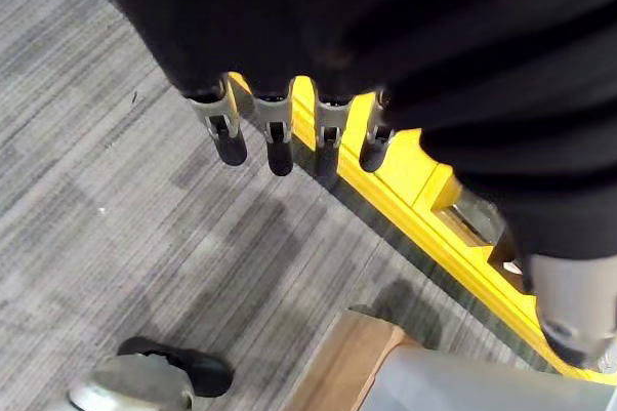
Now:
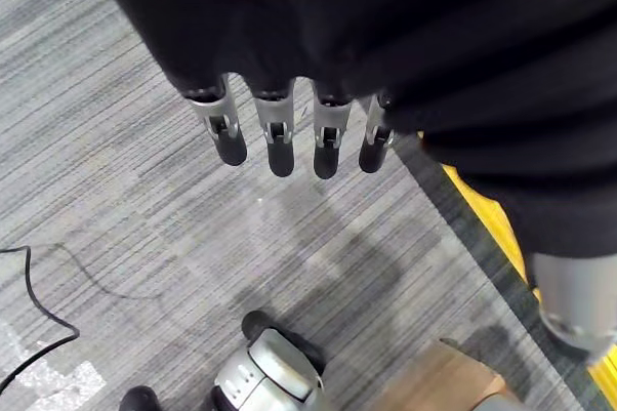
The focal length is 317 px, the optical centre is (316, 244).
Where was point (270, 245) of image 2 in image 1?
[130, 259]
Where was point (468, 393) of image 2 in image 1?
[375, 353]
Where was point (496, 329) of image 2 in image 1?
[399, 283]
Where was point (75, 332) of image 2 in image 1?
out of view
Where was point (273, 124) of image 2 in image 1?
on the gripper
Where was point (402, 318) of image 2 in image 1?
[306, 297]
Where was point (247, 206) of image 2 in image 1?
[89, 221]
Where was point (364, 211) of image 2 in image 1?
[237, 195]
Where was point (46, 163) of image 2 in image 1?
out of view
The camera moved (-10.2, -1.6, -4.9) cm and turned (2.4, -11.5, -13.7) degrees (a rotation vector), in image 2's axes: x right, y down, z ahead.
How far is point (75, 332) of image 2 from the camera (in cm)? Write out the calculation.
Match in image 1: out of view, so can't triangulate
Depth by eye ≈ 56.7 cm
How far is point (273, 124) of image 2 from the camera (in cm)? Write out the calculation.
Match in image 1: it moves with the camera, so can't triangulate
Depth by eye ≈ 15.2 cm
